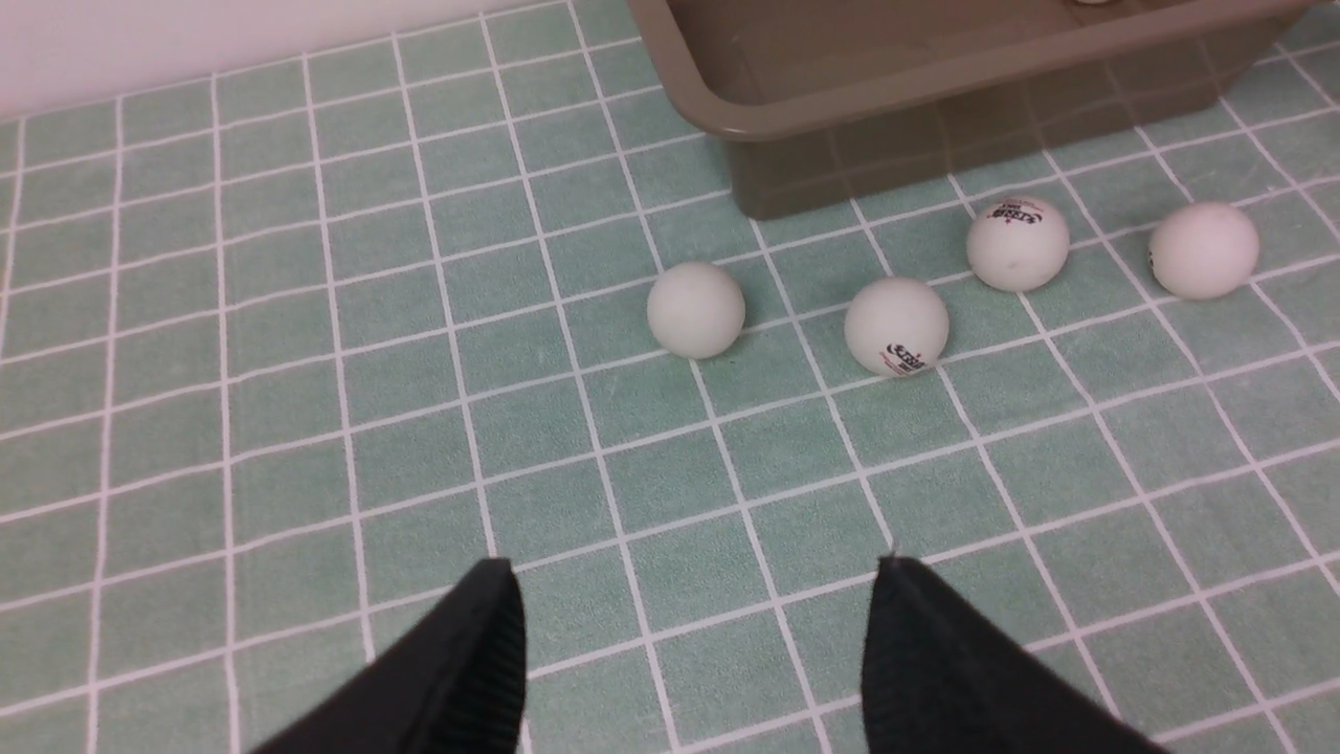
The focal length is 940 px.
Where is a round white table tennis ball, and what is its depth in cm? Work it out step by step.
Location: (895, 328)
Edges: (845, 320), (948, 333)
Apparent size = sqrt((948 - 845)^2 + (333 - 320)^2) = 104 px
Physical size: about 3.9 cm
Depth = focal length * physical size / apparent size = 940 * 3.9 / 104 = 35.2 cm
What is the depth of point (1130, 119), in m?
0.444
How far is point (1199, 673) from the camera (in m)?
0.324
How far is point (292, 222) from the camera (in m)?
0.448
